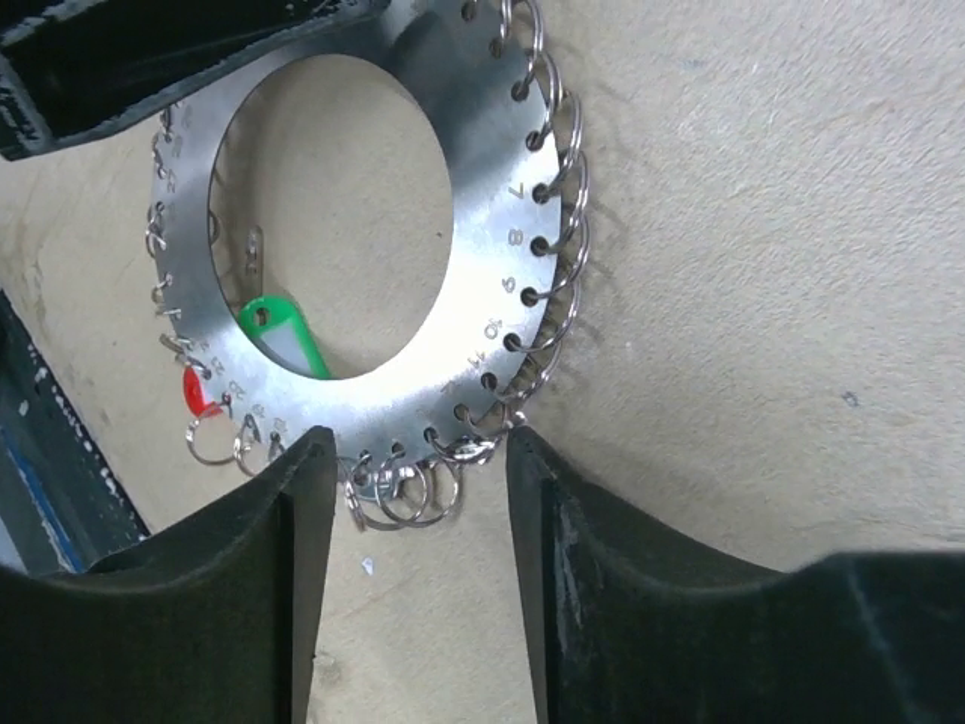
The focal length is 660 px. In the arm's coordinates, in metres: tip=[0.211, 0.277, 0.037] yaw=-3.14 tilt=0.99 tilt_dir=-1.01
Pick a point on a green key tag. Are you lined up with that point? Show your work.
Green key tag: at (272, 323)
Spot straight below the gripper: (471, 426)
Gap right in the image ≈ -0.072 m
Gap up in the image ≈ 0.024 m
Image right, in the arm's axes = (cos(yaw), sin(yaw)) = (cos(-3.14), sin(-3.14)) = (-1.000, -0.002)
Image up, in the arm's axes = (-sin(yaw), cos(yaw)) = (0.002, -1.000)
Move = gap right · image right + gap up · image up = -0.072 · (-1.000, -0.002) + 0.024 · (0.002, -1.000) = (0.072, -0.024) m
Target = tip + move = (0.211, 0.277) + (0.072, -0.024) = (0.283, 0.253) m
Length of the move = √(0.072² + (-0.024)²) = 0.076 m
Lined up (within 0.02 m)? 0.076 ≥ 0.02, so no
